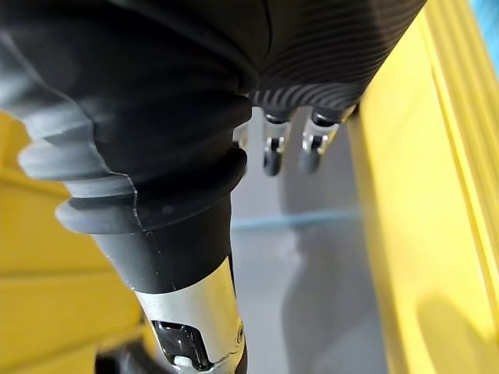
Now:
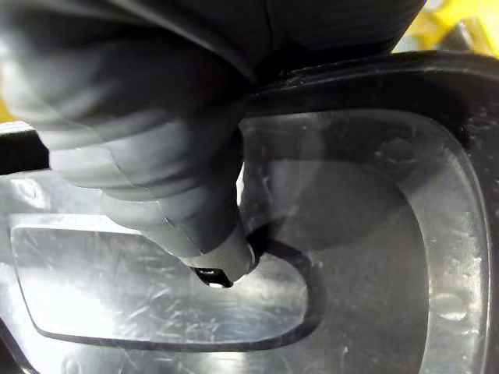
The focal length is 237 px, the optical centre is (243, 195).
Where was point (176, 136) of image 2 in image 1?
moved
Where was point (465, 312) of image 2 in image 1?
out of view
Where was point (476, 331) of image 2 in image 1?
out of view
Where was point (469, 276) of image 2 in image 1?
out of view
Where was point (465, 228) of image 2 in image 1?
out of view
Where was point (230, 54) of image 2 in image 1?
on the gripper
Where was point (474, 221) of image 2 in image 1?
out of view
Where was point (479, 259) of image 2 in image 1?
out of view
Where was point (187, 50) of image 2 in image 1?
on the gripper
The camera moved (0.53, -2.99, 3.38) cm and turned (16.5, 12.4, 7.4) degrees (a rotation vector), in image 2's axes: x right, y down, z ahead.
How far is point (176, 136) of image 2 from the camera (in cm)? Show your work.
Match in image 1: it moved, so can't triangulate
Estimated depth ≈ 5.1 cm
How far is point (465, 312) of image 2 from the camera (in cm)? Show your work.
Match in image 1: out of view, so can't triangulate
Estimated depth ≈ 10.3 cm
